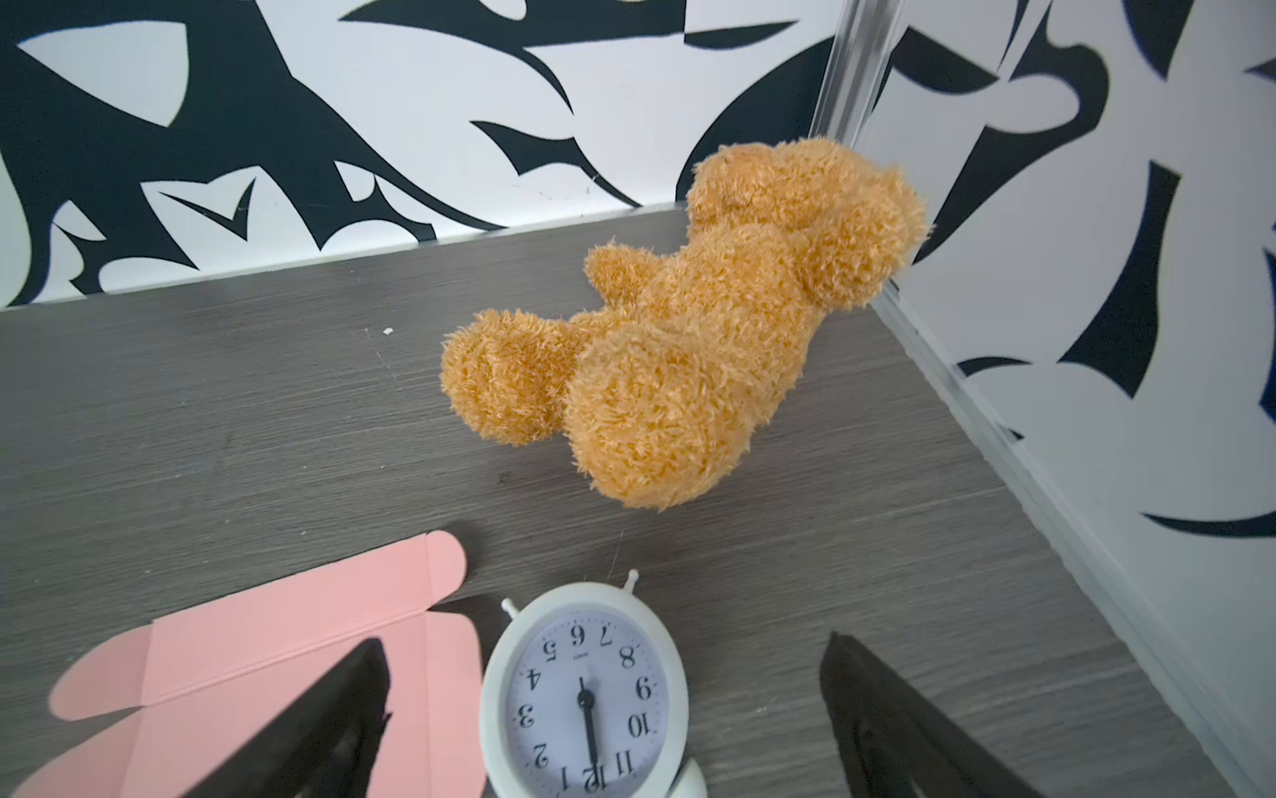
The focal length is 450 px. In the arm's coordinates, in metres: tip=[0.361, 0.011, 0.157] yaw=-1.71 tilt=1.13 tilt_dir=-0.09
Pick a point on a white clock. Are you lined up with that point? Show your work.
White clock: at (582, 705)
Spot straight below the gripper: (635, 711)
Offset right in the image ~ -0.021 m
Offset up in the image ~ 0.002 m
Image right, in the arm's axes = (cos(yaw), sin(yaw)) = (cos(-1.71), sin(-1.71)) = (-0.139, -0.990)
Image up, in the arm's axes = (-sin(yaw), cos(yaw)) = (0.990, -0.139)
Move = offset right * image right + offset up * image up = -0.021 * (-0.139, -0.990) + 0.002 * (0.990, -0.139) = (0.005, 0.021) m
Target = tip + move = (0.361, 0.011) + (0.005, 0.021) = (0.366, 0.032) m
Length of the move = sqrt(0.005**2 + 0.021**2) = 0.022 m
Lined up (within 0.02 m)? 0.022 >= 0.02, so no
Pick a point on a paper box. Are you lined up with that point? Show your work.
Paper box: at (219, 663)
Spot straight below the gripper: (635, 711)
Offset right in the image ~ -0.218 m
Offset up in the image ~ 0.026 m
Image right, in the arm's axes = (cos(yaw), sin(yaw)) = (cos(-1.71), sin(-1.71)) = (-0.139, -0.990)
Image up, in the arm's axes = (-sin(yaw), cos(yaw)) = (0.990, -0.139)
Move = offset right * image right + offset up * image up = -0.218 * (-0.139, -0.990) + 0.026 * (0.990, -0.139) = (0.056, 0.212) m
Target = tip + move = (0.361, 0.011) + (0.056, 0.212) = (0.417, 0.223) m
Length of the move = sqrt(0.056**2 + 0.212**2) = 0.219 m
Lined up (within 0.02 m)? 0.219 >= 0.02, so no
